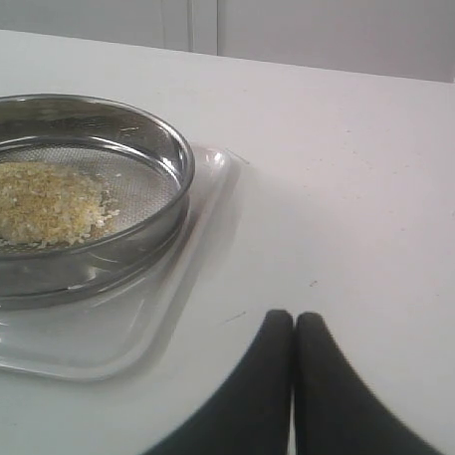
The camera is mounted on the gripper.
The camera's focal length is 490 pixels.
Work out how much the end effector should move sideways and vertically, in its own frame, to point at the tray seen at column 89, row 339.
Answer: Left 120 mm and down 98 mm
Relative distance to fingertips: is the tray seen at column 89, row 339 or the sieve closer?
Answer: The tray
